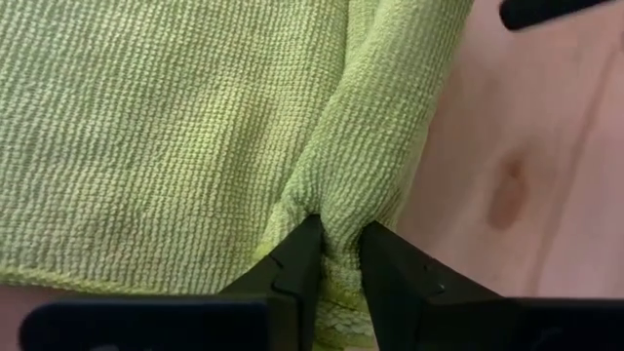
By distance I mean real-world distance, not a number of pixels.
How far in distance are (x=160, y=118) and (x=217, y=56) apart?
1.20 inches

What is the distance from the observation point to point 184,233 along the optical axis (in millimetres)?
102

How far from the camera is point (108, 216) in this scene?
3.86 inches

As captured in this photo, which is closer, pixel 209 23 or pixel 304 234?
pixel 304 234

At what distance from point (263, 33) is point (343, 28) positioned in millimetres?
31

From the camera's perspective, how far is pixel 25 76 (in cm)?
9.6

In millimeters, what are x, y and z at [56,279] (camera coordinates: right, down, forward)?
(-76, 30, 92)

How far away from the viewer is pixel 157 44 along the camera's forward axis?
106 millimetres

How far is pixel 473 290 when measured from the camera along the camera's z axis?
6.1 cm

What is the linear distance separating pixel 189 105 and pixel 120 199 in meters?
0.038

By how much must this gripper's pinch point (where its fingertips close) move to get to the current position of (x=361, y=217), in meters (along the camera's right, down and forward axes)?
(0.003, -0.008, -0.019)

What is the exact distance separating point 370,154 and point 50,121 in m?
0.099

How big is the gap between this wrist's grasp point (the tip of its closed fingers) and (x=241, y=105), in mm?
58

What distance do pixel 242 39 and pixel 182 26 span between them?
2.1 cm

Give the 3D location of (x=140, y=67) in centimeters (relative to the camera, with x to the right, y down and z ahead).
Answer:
(-5.8, -3.7, 10.5)

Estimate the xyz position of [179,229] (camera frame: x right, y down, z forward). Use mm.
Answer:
(-44, 17, 102)

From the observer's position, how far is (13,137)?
0.305 feet

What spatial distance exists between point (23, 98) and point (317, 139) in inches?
3.56

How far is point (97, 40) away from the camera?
10.3 centimetres

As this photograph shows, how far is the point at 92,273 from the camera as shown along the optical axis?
9.6cm

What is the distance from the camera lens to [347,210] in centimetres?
9.0
